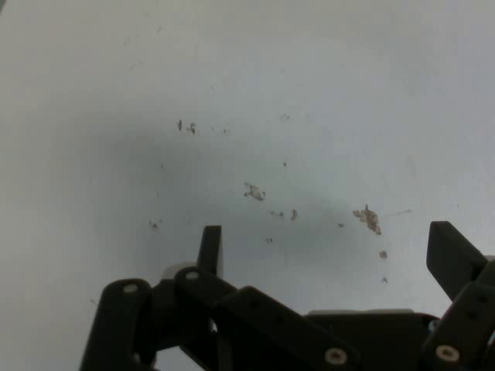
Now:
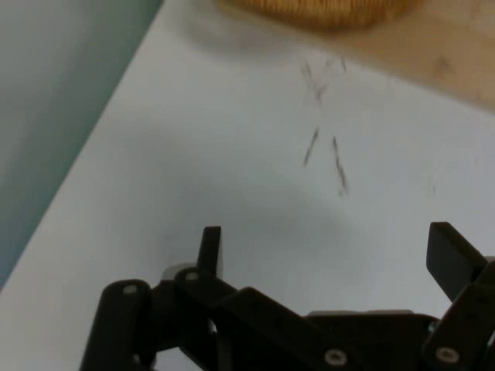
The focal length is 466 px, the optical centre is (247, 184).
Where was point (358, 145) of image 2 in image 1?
out of view
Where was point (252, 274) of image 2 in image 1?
[227, 60]
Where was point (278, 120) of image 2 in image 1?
out of view
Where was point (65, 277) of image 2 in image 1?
[21, 90]
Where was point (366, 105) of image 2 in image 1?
out of view
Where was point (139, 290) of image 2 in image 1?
on the gripper
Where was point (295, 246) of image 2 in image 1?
[272, 24]
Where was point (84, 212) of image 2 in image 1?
[35, 20]
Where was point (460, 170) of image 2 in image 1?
out of view
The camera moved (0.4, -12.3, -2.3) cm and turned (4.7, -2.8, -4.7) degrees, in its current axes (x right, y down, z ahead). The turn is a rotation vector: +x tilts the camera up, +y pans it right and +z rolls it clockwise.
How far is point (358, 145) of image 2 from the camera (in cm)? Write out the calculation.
Match in image 1: out of view, so can't triangulate
Estimated depth: about 34.6 cm
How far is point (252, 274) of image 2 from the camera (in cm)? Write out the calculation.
Match in image 1: (227, 60)
Lens distortion: small
With the camera's turn undone = (227, 60) rotated by (-4.7, 2.8, 4.7) degrees = (258, 100)
Shift in y = 100 - 274 = -174 px
Pixels from centre = 100 - 184 = -84 px
Depth = (focal length * move down - pixels from centre * move ahead) / shift = (466 * (-12.3) - (-84) * (-2.3)) / (-174) = (-5731.8 - 193.2) / (-174) = -5925 / (-174) = 34.1 cm
